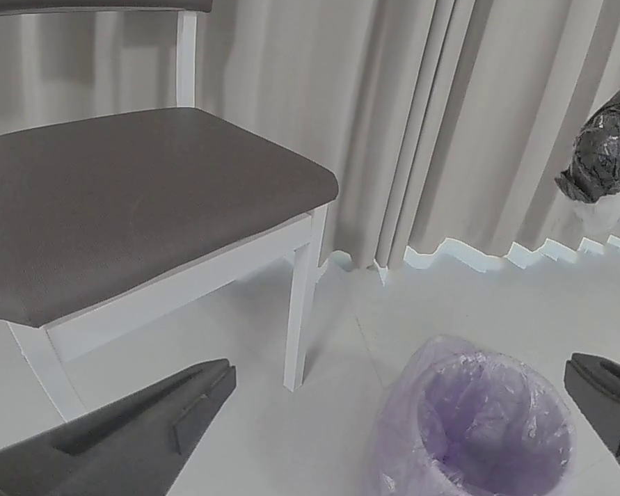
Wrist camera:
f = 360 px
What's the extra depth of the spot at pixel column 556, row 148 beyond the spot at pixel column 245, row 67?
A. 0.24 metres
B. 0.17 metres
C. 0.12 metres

A. 0.24 metres

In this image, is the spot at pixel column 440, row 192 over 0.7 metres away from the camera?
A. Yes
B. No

A. Yes

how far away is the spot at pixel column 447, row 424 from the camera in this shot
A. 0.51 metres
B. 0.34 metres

A. 0.51 metres

